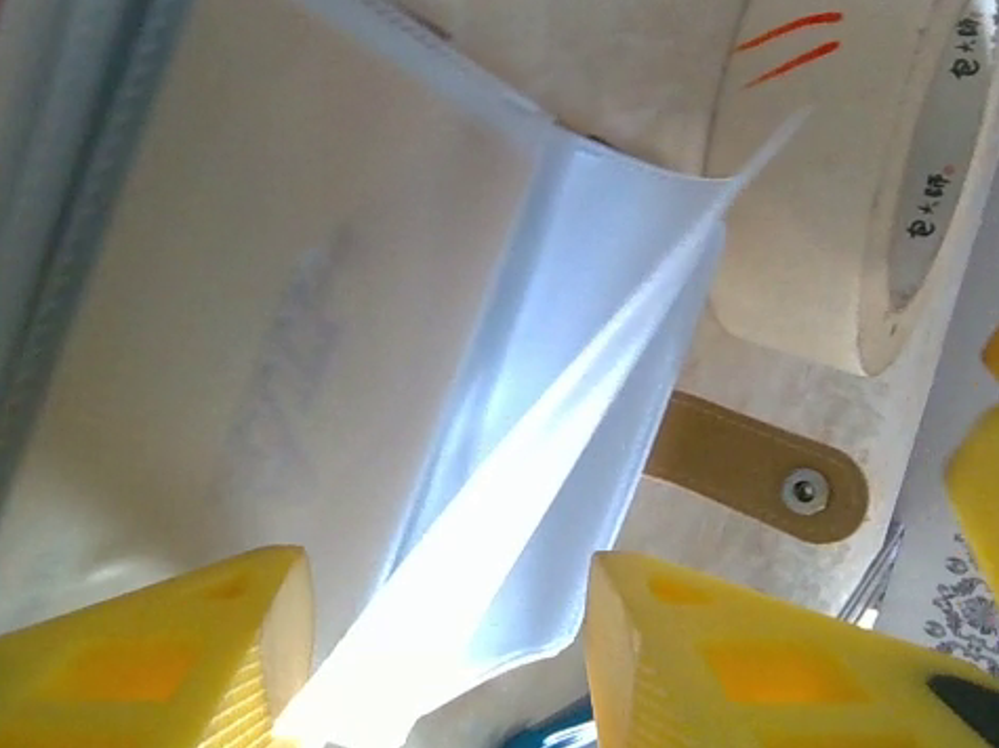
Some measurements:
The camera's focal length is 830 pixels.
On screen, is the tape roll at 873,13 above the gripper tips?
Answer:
Yes.
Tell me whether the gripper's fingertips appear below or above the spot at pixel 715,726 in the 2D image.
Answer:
The gripper's fingertips appear above the spot at pixel 715,726 in the 2D image.
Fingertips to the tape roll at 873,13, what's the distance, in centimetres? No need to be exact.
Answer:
Estimated at 14 cm.
